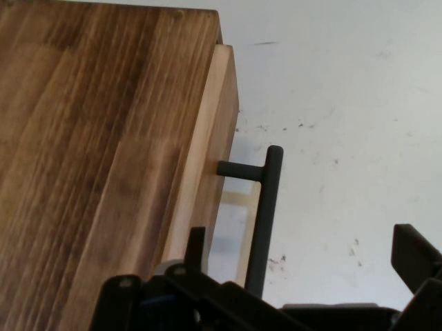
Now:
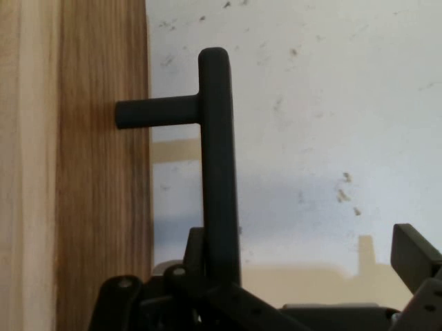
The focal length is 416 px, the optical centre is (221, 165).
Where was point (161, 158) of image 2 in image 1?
[242, 205]
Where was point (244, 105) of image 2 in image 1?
[300, 185]
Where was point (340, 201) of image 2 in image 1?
[350, 255]
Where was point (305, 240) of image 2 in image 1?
[324, 274]
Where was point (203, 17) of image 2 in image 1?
[285, 128]
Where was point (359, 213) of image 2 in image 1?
[361, 265]
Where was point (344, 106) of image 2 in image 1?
[362, 199]
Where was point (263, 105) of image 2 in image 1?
[312, 188]
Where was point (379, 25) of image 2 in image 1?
[391, 158]
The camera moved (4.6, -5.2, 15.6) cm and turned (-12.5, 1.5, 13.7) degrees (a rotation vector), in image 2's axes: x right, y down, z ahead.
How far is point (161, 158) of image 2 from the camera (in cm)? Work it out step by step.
In image 1: (242, 205)
Lens distortion: small
Without the rotation = (242, 205) rotated by (12.5, -1.5, -13.7) degrees = (229, 110)
Shift in x = 229 - 161 = 68 px
Pixels from centre = 229 - 221 = 8 px
Depth = (focal length * move right - pixels from centre * move ahead) / shift = (416 * 4.6 - 8 * 15.6) / 68 = (1913.6 - 124.8) / 68 = 1788.8 / 68 = 26.3 cm
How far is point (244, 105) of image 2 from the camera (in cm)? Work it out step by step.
In image 1: (300, 185)
Lens distortion: small
Without the rotation = (300, 185) rotated by (12.5, -1.5, -13.7) degrees = (282, 76)
Shift in x = 282 - 244 = 38 px
Pixels from centre = 282 - 221 = 61 px
Depth = (focal length * move right - pixels from centre * move ahead) / shift = (416 * 4.6 - 61 * 15.6) / 38 = (1913.6 - 951.6) / 38 = 962 / 38 = 25.3 cm
